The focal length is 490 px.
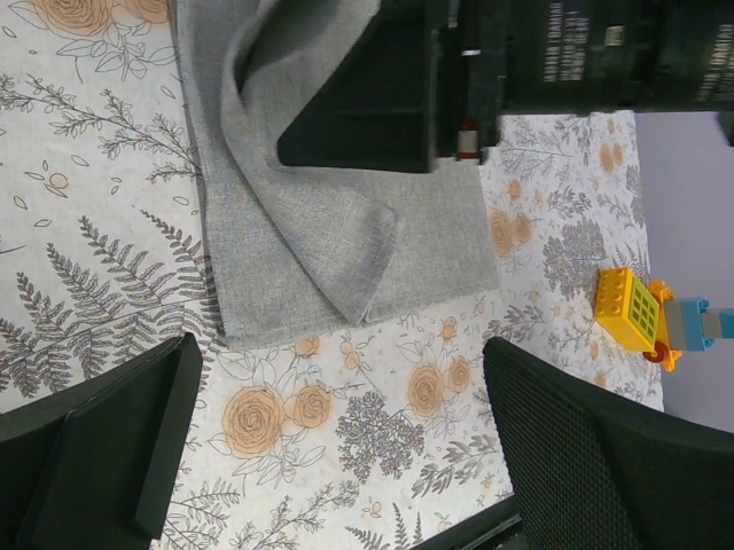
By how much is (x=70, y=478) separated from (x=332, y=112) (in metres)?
0.178

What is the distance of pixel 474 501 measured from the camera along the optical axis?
402 mm

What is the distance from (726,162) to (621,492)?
0.798 meters

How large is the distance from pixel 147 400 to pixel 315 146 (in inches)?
5.81

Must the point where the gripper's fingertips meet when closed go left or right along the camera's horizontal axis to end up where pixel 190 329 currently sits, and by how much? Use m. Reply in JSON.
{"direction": "left", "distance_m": 0.085}

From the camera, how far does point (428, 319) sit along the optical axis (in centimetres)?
38.5

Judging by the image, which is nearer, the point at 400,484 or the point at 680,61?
the point at 680,61

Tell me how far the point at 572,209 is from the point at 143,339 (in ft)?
1.594

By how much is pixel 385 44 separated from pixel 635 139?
0.652 metres

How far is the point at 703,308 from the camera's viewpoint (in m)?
0.632

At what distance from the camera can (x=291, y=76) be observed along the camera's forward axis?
314 millimetres

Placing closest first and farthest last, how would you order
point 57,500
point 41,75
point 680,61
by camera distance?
point 57,500
point 680,61
point 41,75

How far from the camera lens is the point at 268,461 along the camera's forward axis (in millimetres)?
281

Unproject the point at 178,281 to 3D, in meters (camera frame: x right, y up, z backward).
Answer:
(-0.100, -0.003, -0.256)

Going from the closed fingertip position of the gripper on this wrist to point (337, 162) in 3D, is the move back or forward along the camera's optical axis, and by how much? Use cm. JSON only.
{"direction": "forward", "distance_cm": 7.4}

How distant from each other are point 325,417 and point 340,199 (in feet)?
0.449

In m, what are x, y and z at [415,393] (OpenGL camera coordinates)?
(0.036, -0.088, -0.368)

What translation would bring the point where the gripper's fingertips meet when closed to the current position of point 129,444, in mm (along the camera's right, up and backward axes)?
(-40, -15, 50)

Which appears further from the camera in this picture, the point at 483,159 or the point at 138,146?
the point at 138,146

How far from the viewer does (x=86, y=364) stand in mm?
222

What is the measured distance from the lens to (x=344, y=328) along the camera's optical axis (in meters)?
0.326

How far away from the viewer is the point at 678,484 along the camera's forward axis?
62 millimetres

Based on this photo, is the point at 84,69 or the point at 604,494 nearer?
the point at 604,494

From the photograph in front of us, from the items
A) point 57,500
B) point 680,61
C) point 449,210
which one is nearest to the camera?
point 57,500

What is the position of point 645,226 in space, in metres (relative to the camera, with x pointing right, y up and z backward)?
(0.394, 0.069, -0.714)

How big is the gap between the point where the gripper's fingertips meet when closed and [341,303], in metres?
0.156

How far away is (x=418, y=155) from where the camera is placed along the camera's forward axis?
0.677ft
